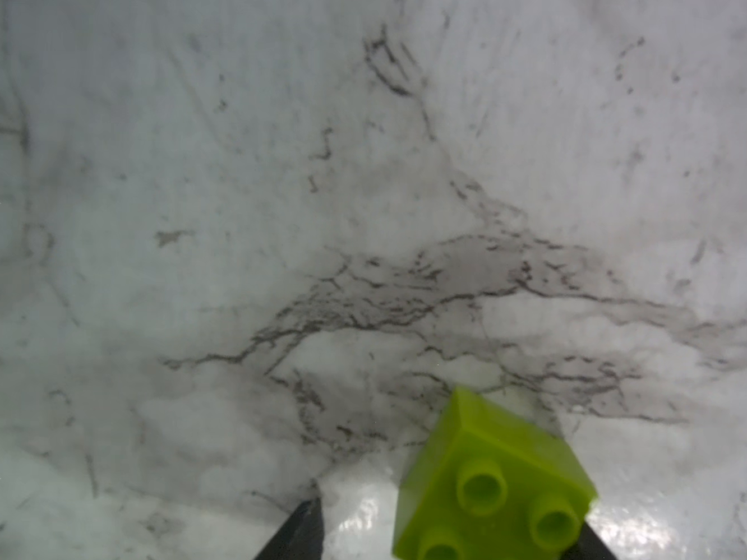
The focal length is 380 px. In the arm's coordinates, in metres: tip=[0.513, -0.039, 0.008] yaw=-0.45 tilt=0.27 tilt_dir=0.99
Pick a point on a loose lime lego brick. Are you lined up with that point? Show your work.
Loose lime lego brick: pixel (490, 498)
Spot straight below the gripper: (428, 517)
Error right in the picture ≈ 0.010 m
Error up in the picture ≈ 0.023 m
Picture right, in the arm's axes = (cos(yaw), sin(yaw)) = (cos(-0.45), sin(-0.45)) = (0.900, -0.435)
Picture up, in the arm's axes = (-sin(yaw), cos(yaw)) = (0.435, 0.900)
Move = error right × picture right + error up × picture up = 0.010 × (0.900, -0.435) + 0.023 × (0.435, 0.900) = (0.019, 0.016) m
New position = tip + move = (0.513, -0.039) + (0.019, 0.016) = (0.532, -0.023) m
Distance to move = √(0.019² + 0.016²) = 0.025 m
Lined up (within 0.02 m)? 0.025 ≥ 0.02, so no
